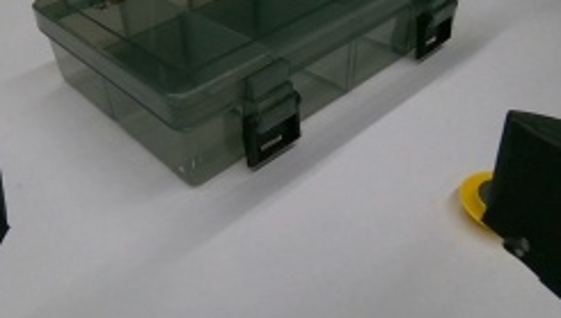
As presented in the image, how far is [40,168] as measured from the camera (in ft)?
0.695

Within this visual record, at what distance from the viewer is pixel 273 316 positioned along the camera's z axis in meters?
0.160

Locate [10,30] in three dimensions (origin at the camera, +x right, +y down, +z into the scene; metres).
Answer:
(-0.187, -0.089, 0.318)

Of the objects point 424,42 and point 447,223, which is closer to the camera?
point 447,223

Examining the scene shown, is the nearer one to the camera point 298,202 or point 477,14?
point 298,202

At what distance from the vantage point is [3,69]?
27.8 centimetres

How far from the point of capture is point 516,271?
0.174 metres

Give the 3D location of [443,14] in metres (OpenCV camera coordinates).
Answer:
(0.080, -0.073, 0.258)

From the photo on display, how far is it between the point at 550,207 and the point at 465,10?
0.264m

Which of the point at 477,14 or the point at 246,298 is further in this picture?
the point at 477,14

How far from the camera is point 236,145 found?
0.672 feet

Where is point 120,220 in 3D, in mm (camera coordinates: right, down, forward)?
(-63, 24, 189)

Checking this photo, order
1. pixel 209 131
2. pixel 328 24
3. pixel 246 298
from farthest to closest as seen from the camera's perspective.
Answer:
1. pixel 328 24
2. pixel 209 131
3. pixel 246 298

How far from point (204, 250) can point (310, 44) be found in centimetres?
9.3

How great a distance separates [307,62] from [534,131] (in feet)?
0.440

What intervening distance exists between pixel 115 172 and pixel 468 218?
0.140m

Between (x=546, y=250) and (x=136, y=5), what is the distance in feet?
0.688

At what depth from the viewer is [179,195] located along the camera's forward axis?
199 millimetres

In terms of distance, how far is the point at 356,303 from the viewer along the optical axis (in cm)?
16.4

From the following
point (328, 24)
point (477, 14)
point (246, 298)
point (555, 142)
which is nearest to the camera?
point (555, 142)

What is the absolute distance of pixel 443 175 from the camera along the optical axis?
208mm

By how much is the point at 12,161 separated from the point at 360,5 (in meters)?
0.173

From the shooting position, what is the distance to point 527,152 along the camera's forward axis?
0.084m
